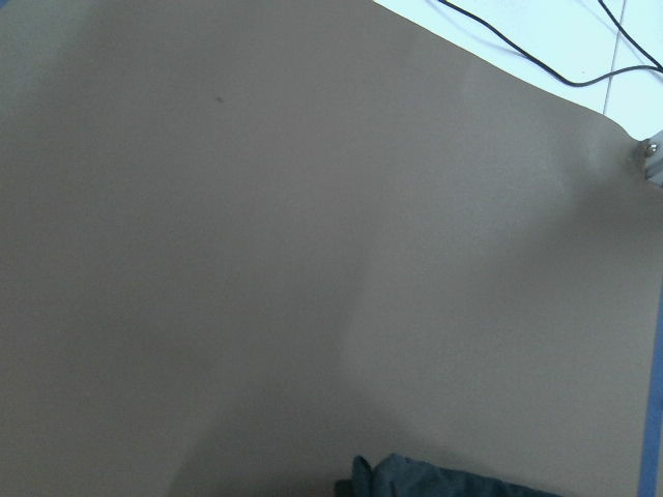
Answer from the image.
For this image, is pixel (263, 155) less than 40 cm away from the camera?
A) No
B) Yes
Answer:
B
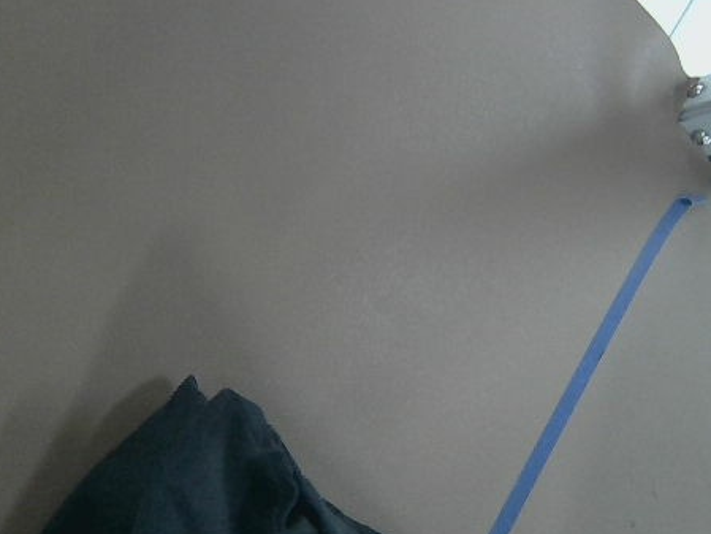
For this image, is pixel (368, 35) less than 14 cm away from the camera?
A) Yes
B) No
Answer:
B
